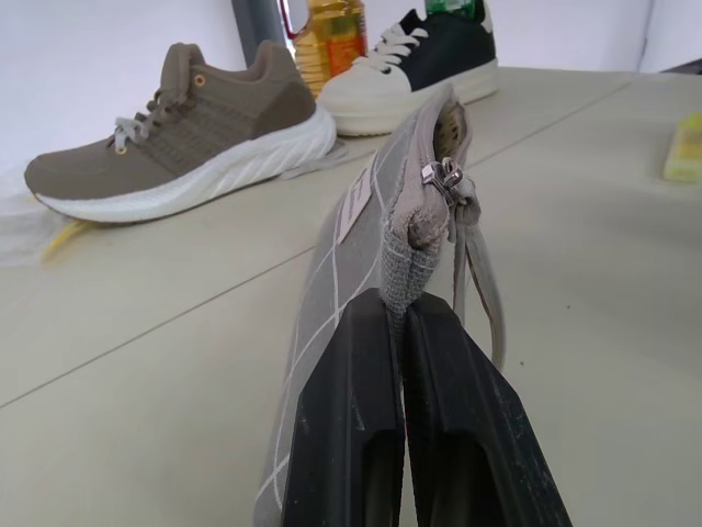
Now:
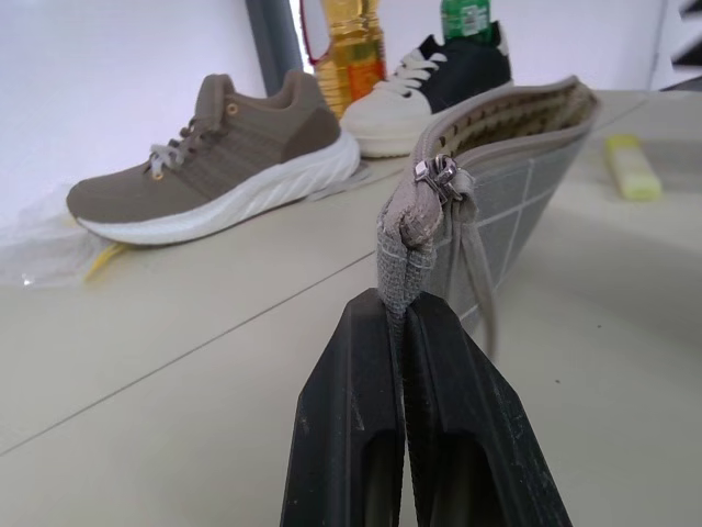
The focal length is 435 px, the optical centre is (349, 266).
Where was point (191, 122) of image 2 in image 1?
[157, 94]
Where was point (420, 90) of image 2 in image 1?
[400, 67]
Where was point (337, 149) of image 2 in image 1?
[312, 126]
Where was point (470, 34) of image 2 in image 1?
[452, 9]
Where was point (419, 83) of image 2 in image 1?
[399, 60]
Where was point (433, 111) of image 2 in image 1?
[413, 89]
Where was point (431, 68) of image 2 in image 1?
[412, 44]
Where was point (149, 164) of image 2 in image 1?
[113, 138]
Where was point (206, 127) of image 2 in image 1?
[172, 99]
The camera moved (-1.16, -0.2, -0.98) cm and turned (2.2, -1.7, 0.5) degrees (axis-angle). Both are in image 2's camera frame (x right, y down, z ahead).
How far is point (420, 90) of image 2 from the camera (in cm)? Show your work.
Match in image 1: (400, 67)
Lens distortion: small
Corrected for the turn = (400, 67) rotated by (-2.2, 1.7, -0.5) degrees = (411, 86)
Parallax in x = 411 - 420 = -9 px, too small to triangulate
Depth by eye: about 46.7 cm
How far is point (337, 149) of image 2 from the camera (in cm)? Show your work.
Match in image 1: (312, 126)
Lens distortion: small
Corrected for the turn = (312, 126) rotated by (-2.2, 1.7, -0.5) degrees = (324, 145)
Parallax in x = 324 - 337 = -13 px
Pixels from centre = 324 - 349 = -25 px
Depth = (focal length * move right - pixels from centre * move ahead) / parallax = (435 * (-1.16) - (-25) * (-0.98)) / (-13) = (-504.6 - 24.5) / (-13) = -529.1 / (-13) = 40.7 cm
